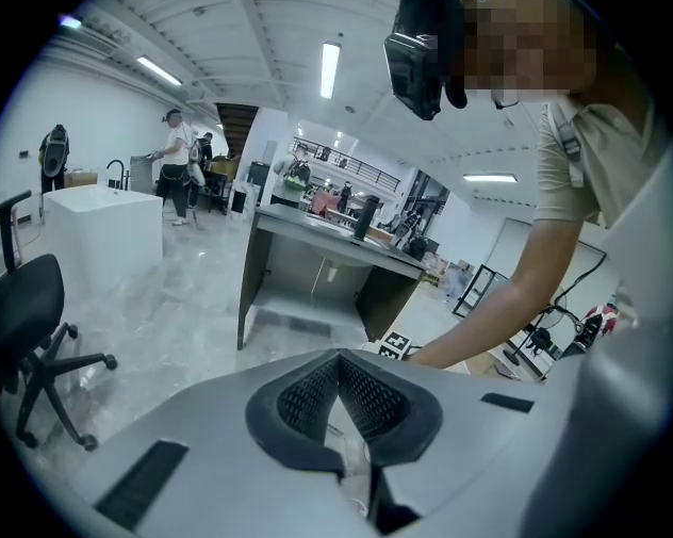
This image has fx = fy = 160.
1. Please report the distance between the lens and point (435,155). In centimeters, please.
~276.3 cm
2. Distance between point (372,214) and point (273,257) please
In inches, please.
~28.5 in
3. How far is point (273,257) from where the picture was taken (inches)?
~40.5 in
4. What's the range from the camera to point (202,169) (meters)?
~2.356 m
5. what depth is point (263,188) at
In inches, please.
~124.2 in
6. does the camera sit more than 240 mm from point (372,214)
yep
